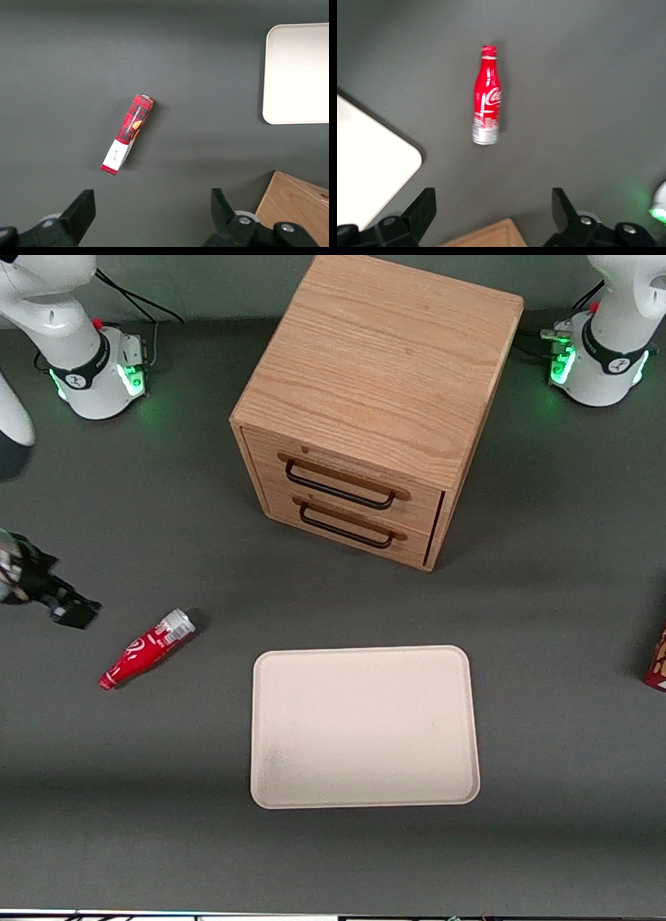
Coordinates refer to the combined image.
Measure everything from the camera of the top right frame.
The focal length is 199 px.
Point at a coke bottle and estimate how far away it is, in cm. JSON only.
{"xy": [485, 97], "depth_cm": 35.7}
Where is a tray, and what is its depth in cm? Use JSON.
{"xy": [367, 170], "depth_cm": 43.6}
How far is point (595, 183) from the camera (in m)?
0.51
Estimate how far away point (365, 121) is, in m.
0.40
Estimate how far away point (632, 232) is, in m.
0.10
